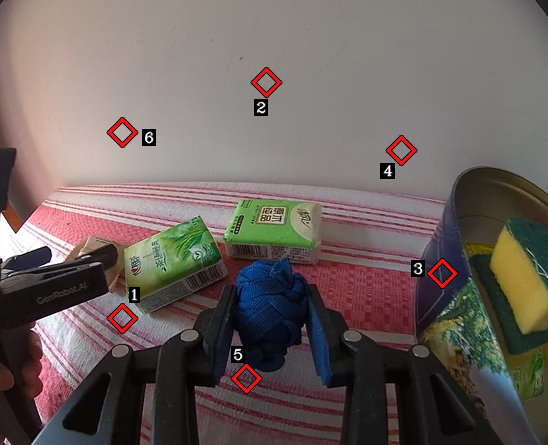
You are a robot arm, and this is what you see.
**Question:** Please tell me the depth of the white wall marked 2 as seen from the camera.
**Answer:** 19.5 centimetres

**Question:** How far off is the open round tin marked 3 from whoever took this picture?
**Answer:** 9.8 centimetres

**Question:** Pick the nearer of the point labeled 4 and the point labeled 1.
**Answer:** the point labeled 1

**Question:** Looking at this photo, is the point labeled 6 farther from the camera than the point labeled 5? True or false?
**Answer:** true

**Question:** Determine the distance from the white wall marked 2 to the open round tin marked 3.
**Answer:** 20.8 centimetres

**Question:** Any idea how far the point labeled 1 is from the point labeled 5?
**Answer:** 10.6 centimetres

